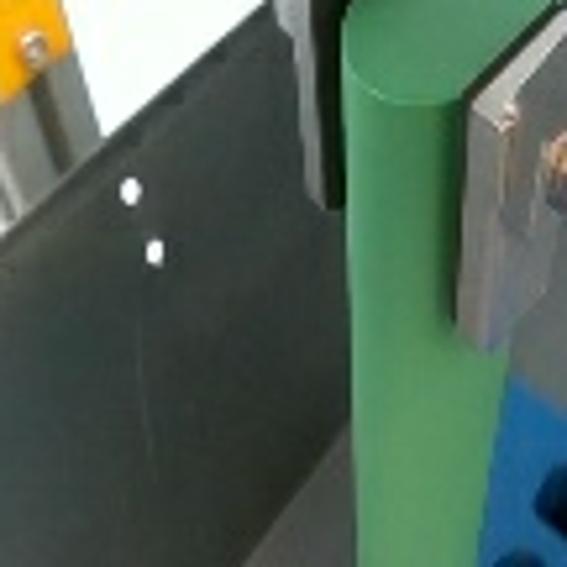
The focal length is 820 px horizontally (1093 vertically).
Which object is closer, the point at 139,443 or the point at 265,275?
the point at 139,443

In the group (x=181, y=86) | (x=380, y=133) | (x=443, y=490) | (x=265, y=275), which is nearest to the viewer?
(x=380, y=133)

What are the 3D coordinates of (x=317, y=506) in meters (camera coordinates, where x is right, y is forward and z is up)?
(0.016, 0.367, -0.076)

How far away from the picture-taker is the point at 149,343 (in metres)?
0.302

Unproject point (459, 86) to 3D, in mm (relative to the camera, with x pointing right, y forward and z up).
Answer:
(24, 113, 20)

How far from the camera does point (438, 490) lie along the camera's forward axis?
171 mm

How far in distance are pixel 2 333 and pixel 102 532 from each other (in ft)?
0.233

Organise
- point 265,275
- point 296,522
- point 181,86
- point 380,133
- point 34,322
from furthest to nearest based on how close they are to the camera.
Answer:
point 296,522 → point 265,275 → point 181,86 → point 34,322 → point 380,133

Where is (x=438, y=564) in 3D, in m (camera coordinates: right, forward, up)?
(0.037, 0.190, -0.050)

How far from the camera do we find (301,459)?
1.213 feet

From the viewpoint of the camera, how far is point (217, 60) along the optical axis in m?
0.298

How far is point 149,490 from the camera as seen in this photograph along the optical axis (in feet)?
1.029

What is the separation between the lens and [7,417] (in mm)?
269

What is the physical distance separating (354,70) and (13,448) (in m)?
0.193

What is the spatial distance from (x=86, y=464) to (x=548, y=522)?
18.1 centimetres

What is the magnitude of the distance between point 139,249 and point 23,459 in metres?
0.065

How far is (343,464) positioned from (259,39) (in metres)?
0.151

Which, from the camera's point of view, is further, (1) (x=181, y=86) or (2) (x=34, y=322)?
(1) (x=181, y=86)

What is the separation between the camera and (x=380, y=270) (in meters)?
0.136

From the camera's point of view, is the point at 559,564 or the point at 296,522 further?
the point at 296,522

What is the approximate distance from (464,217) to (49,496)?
0.665ft

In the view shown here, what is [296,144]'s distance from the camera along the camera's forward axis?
331 millimetres

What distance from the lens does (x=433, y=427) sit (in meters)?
0.156
